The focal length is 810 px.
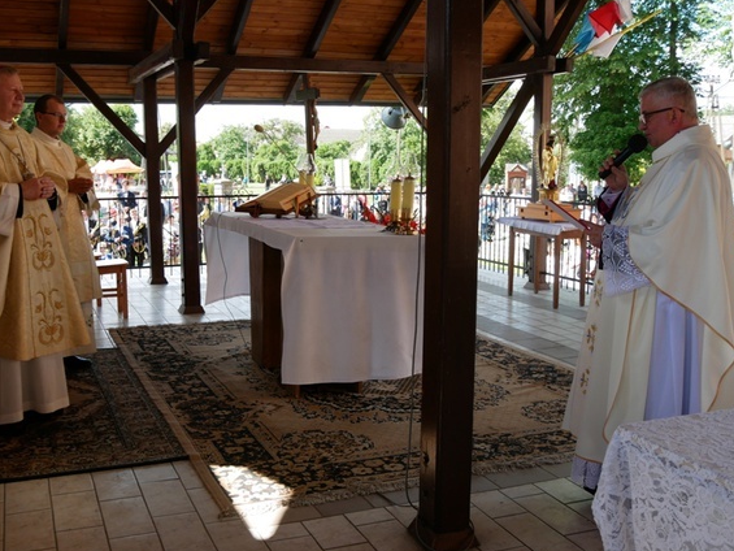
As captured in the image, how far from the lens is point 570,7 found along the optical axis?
875cm

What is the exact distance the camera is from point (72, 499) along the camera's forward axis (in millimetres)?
3445

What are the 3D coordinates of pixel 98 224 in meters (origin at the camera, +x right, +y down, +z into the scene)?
(-4.05, -0.77, 12.06)

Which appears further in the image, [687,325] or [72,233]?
[72,233]

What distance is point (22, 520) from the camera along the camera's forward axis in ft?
10.6

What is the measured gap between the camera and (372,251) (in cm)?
480

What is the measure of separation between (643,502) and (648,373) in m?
1.64

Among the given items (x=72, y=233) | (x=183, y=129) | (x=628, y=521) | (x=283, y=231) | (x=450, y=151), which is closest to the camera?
(x=628, y=521)

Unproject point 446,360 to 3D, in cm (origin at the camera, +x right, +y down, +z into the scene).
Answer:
(29, 31, 298)

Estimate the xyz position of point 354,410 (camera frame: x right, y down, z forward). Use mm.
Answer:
(-77, 789, 4759)

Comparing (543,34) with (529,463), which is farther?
(543,34)

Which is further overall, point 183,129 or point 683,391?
point 183,129

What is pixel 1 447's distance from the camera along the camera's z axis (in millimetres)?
4010

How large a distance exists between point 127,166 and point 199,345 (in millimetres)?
18839

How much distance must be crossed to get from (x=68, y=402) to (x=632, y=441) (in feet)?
11.2

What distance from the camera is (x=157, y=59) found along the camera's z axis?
8271 mm

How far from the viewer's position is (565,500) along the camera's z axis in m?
3.53

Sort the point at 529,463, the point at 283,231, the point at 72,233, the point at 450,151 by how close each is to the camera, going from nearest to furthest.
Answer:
the point at 450,151, the point at 529,463, the point at 283,231, the point at 72,233

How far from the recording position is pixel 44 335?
4.10 metres

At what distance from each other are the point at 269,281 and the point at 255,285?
26cm

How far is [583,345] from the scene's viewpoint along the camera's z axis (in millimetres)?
3602

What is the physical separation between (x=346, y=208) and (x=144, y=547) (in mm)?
10857

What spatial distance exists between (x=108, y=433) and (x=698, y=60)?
18.9 metres
